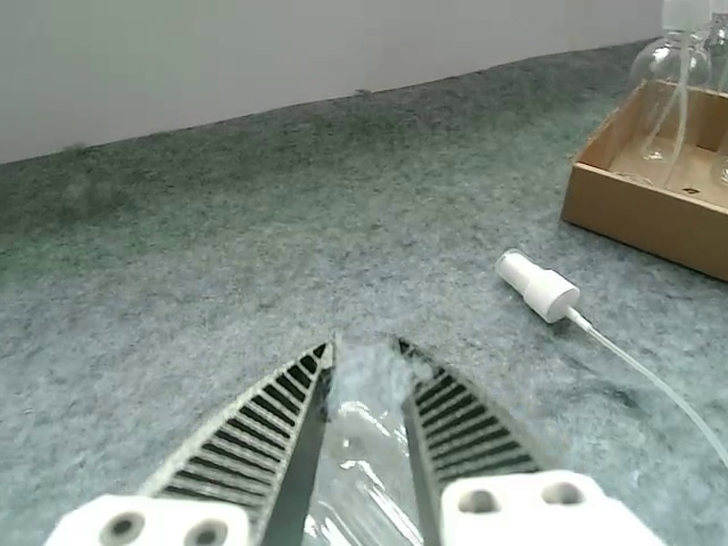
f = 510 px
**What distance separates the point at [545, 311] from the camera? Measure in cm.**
25.6 cm

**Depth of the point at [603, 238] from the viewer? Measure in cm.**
31.3 cm

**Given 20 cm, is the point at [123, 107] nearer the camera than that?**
No

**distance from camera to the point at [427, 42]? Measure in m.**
0.466 m

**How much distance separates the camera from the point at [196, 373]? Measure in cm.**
24.7 cm

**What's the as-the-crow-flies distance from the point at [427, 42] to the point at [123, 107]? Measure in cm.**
26.6 cm

